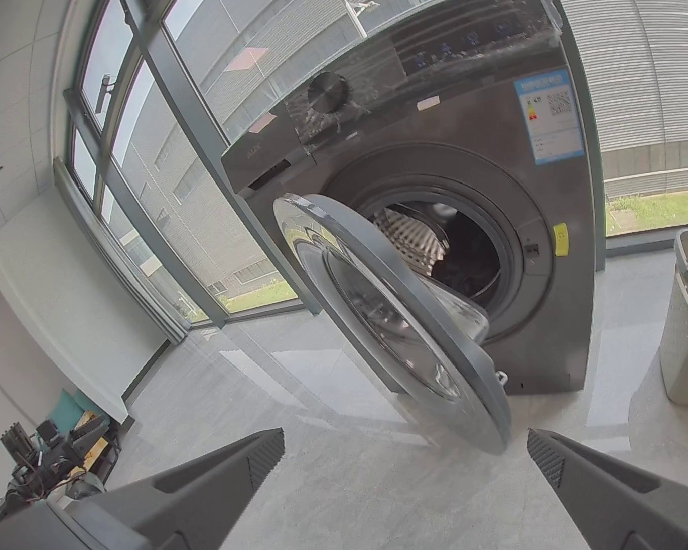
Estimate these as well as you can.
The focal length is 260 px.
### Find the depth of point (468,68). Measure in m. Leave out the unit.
0.237

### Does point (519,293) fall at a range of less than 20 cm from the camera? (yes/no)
No

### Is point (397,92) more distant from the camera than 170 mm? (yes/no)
Yes

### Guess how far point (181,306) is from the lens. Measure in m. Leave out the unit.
3.142

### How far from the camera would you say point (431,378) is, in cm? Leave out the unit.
43.6

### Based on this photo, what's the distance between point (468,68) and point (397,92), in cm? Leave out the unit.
9.1

